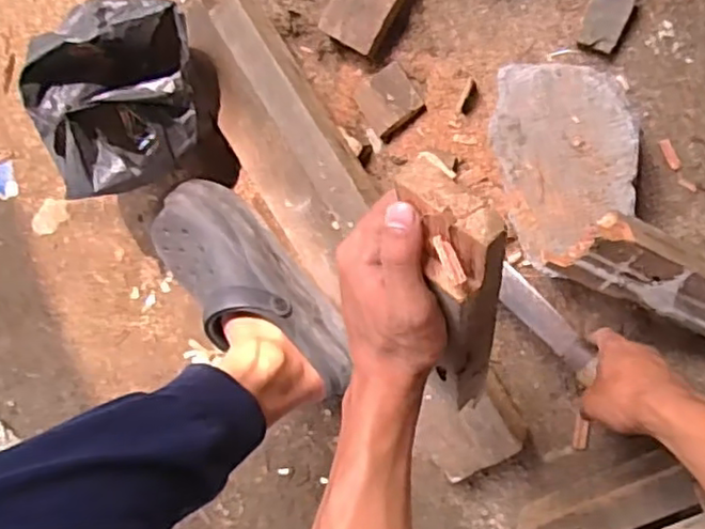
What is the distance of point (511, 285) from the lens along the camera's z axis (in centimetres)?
64.6

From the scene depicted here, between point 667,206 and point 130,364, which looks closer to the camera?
point 667,206

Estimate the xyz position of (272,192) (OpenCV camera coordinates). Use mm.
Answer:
(-79, -75, 730)

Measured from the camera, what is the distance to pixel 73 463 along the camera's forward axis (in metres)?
0.456

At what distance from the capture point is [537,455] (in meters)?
0.716

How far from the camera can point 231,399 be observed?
0.588 meters

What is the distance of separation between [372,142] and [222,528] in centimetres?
49.9

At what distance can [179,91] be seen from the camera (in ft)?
2.206

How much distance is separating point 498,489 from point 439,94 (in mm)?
429

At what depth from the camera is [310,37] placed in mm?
758

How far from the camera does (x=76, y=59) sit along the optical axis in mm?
680

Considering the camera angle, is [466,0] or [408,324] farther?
[466,0]

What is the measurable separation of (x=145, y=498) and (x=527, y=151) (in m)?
0.415

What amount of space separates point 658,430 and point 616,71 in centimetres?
36.1

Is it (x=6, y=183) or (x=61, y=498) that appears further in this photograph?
(x=6, y=183)

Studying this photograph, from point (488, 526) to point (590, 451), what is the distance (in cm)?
14.1

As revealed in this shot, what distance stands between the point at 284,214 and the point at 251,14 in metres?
0.209

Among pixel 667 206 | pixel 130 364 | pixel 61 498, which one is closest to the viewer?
pixel 61 498

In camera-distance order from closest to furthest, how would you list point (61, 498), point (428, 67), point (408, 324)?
1. point (408, 324)
2. point (61, 498)
3. point (428, 67)

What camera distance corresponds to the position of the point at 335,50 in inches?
29.59

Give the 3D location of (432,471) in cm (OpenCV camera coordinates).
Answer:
(9.0, 22.6, 76.5)

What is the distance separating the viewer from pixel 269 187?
730 mm

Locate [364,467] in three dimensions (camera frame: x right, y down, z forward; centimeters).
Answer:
(0.8, 10.5, 36.8)
